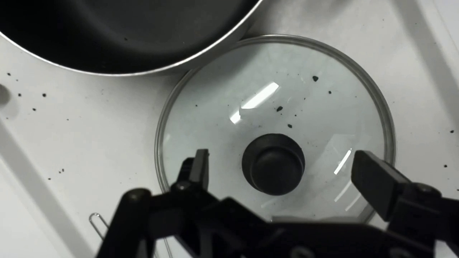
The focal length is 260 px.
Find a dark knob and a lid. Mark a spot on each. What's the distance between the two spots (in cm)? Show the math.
Dark knob: pixel (273, 157), depth ≈ 27.2 cm
Lid: pixel (281, 106), depth ≈ 28.6 cm
Gap in the image plane ≈ 5.5 cm
Depth gap = 28.6 - 27.2 = 1.4 cm
Straight-line distance = √(gap in the image plane² + depth gap²) = √(5.5² + 1.4²) = 5.7 cm
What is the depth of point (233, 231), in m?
0.084
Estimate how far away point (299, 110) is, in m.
0.285
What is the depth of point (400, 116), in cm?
28.1
